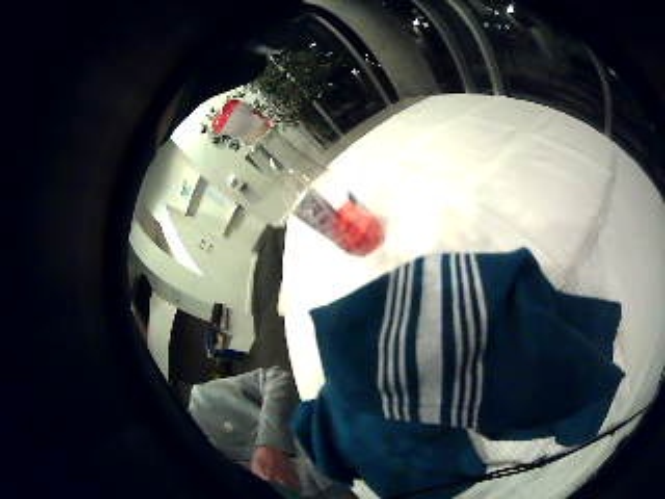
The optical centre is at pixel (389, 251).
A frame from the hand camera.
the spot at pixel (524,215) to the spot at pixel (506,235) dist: 3.6 cm
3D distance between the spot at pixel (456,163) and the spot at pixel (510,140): 12.2 cm
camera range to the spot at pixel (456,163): 23.3 cm
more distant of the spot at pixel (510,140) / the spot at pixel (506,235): The spot at pixel (510,140)
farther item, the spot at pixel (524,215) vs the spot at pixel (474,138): The spot at pixel (474,138)
